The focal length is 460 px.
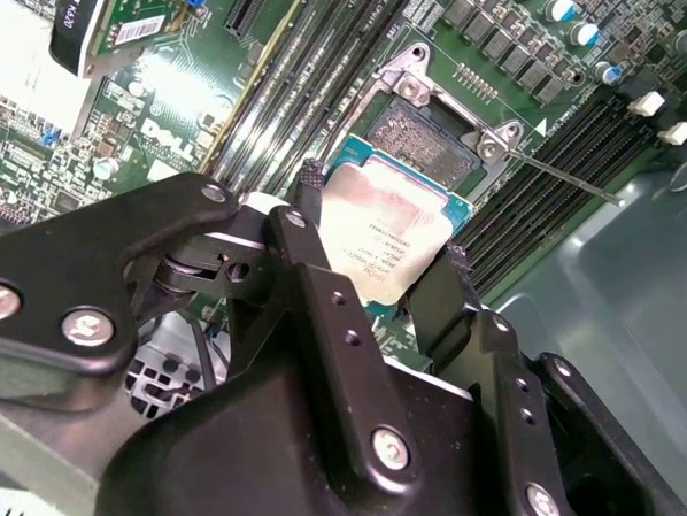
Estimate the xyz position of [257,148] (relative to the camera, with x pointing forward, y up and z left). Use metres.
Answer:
(0.213, 0.051, 0.040)

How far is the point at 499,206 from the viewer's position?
0.223m

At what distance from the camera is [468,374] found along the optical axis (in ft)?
0.346

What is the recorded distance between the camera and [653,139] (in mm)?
203

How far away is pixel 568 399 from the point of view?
104mm

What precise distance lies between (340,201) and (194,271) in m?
0.053

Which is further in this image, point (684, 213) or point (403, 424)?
point (684, 213)

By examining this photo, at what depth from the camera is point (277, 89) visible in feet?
0.653

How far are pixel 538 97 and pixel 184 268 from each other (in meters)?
0.169

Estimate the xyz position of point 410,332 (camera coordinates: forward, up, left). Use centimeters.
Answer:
(27.2, -4.5, -4.0)

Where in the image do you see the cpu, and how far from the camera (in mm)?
[387,236], 143 mm

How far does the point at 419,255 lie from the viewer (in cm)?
14.8

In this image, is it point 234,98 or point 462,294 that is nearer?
point 462,294

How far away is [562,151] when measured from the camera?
211mm

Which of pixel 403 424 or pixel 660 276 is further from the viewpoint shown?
pixel 660 276

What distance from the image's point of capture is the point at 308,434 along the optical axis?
65 mm

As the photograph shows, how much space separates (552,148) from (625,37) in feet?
0.165
